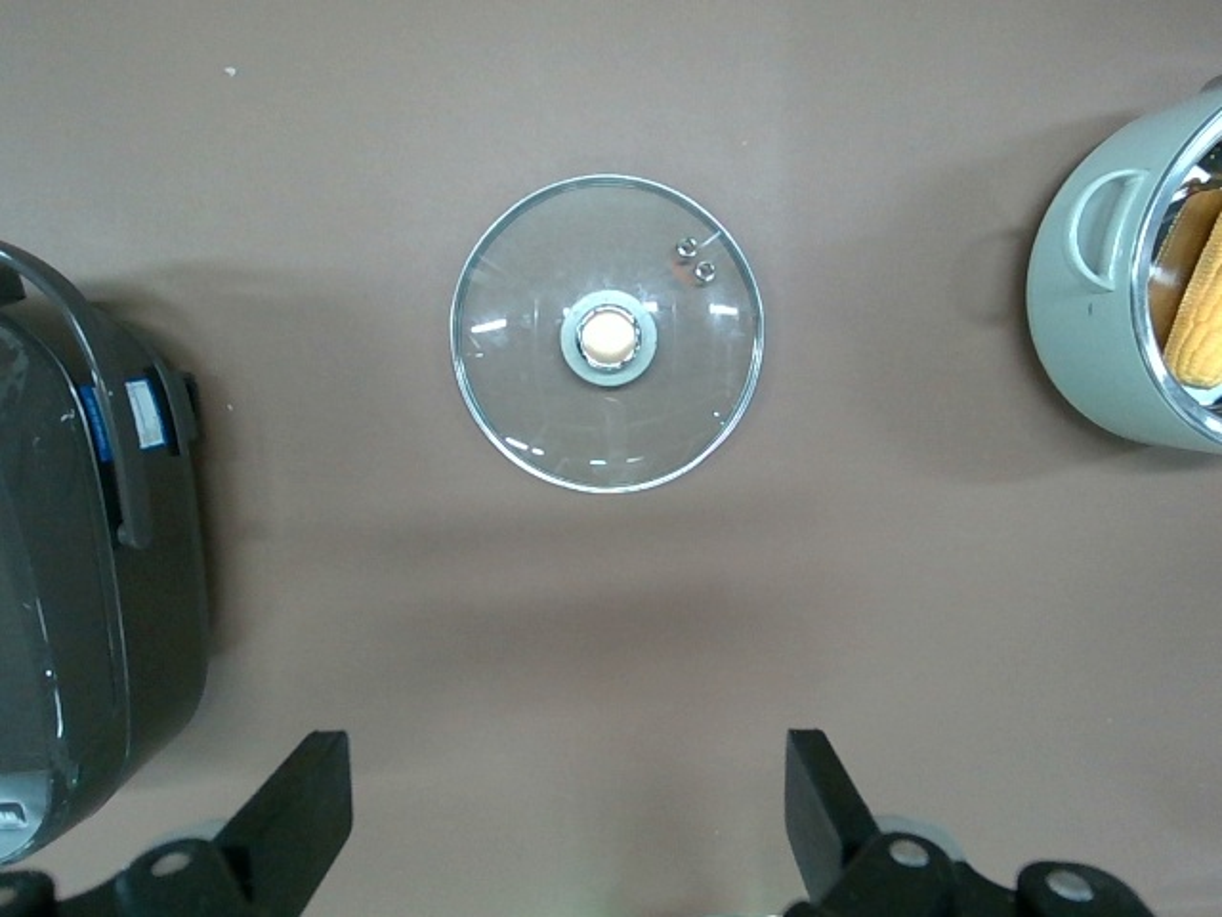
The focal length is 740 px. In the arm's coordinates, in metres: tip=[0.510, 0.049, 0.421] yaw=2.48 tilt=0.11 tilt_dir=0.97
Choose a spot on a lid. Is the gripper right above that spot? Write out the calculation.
Lid: pixel (606, 333)
Spot straight below the gripper: (600, 438)
Error right in the picture ~ 0.007 m
Error up in the picture ~ 0.083 m
Picture right, in the arm's axes = (cos(yaw), sin(yaw)) = (cos(2.48), sin(2.48)) = (-0.789, 0.614)
Picture up, in the arm's axes = (-sin(yaw), cos(yaw)) = (-0.614, -0.789)
Move = error right * picture right + error up * picture up = 0.007 * (-0.789, 0.614) + 0.083 * (-0.614, -0.789) = (-0.056, -0.061) m
New position = tip + move = (0.510, 0.049) + (-0.056, -0.061) = (0.454, -0.012) m
Length of the move = sqrt((-0.056)**2 + (-0.061)**2) = 0.083 m
Lined up (within 0.02 m)? 0.083 >= 0.02, so no
